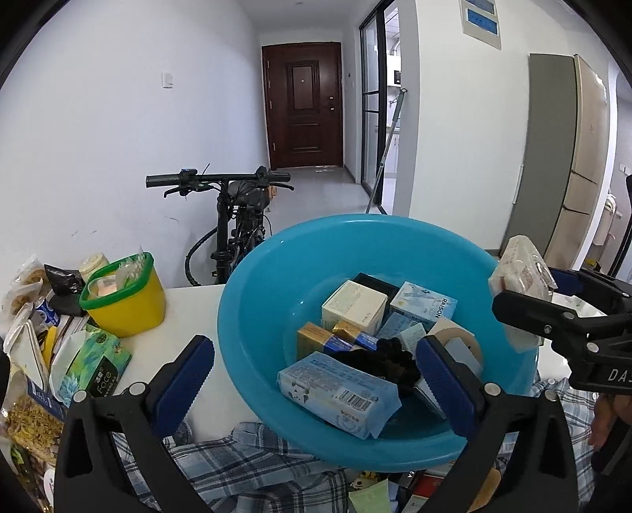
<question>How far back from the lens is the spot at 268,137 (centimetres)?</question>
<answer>About 347.4 cm.</answer>
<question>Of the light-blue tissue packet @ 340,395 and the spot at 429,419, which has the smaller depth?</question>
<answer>The light-blue tissue packet @ 340,395 is closer to the camera.</answer>
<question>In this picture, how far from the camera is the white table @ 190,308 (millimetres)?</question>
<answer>It's roughly 356 mm from the lens.</answer>
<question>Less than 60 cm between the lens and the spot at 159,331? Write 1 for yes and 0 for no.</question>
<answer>1</answer>
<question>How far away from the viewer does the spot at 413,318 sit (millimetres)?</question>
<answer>Close to 300 mm.</answer>
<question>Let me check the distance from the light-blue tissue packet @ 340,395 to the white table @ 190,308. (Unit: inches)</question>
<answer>About 12.3 in.</answer>
